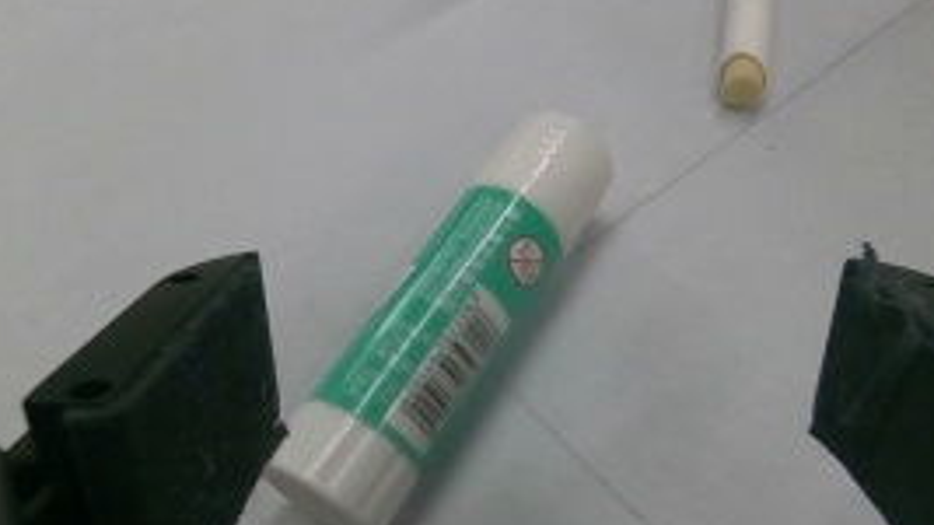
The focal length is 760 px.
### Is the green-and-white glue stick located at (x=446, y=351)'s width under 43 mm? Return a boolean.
true

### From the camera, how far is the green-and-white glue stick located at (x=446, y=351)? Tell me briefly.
Close to 138 mm.

